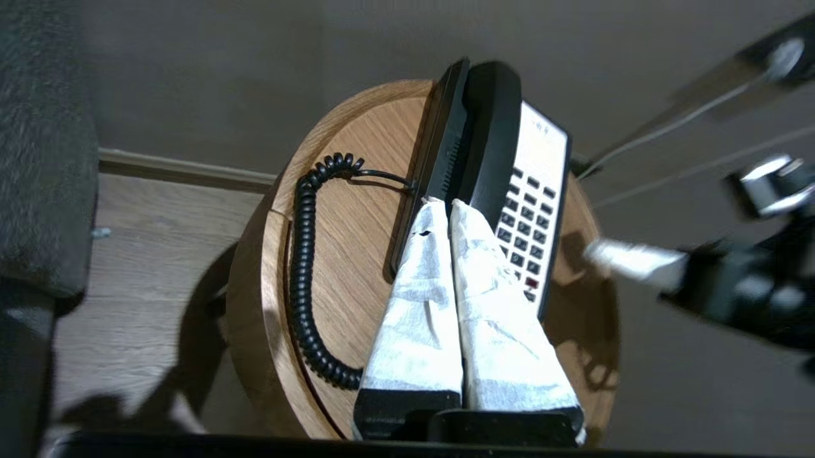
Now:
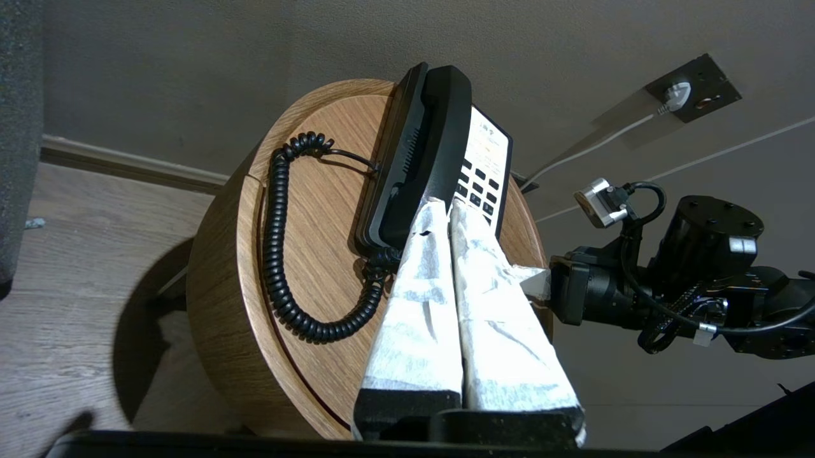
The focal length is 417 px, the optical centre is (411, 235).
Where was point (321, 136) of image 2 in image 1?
[349, 157]
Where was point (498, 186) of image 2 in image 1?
[554, 193]
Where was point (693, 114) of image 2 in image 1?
[798, 82]
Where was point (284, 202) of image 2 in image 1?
[311, 238]
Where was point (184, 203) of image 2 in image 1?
[235, 203]
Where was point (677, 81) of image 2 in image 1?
[782, 44]
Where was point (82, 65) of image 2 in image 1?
[122, 83]
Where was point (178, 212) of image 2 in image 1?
[230, 213]
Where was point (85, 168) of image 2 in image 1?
[141, 176]
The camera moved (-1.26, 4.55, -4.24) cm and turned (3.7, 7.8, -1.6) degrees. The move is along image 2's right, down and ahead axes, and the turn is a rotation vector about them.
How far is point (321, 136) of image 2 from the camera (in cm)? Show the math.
In image 1: (349, 157)
Lens distortion: small
Corrected for the turn = (349, 157) rotated by (-3.7, -7.8, 1.6) degrees = (292, 180)
Parallax in y = 180 − 136 = 44 px
Pixels from centre = 180 − 235 = -55 px
Depth = (focal length × move down − pixels from centre × move ahead) / parallax = (417 × 4.55 − (-55) × (-4.24)) / 44 = (1897.35 − 233.2) / 44 = 1664.15 / 44 = 37.8 cm
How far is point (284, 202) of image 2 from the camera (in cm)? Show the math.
In image 1: (311, 238)
Lens distortion: small
Corrected for the turn = (311, 238) rotated by (-3.7, -7.8, 1.6) degrees = (248, 262)
Parallax in y = 262 − 202 = 60 px
Pixels from centre = 262 − 235 = 27 px
Depth = (focal length × move down − pixels from centre × move ahead) / parallax = (417 × 4.55 − 27 × (-4.24)) / 60 = (1897.35 − (-114.48)) / 60 = 2011.83 / 60 = 33.5 cm
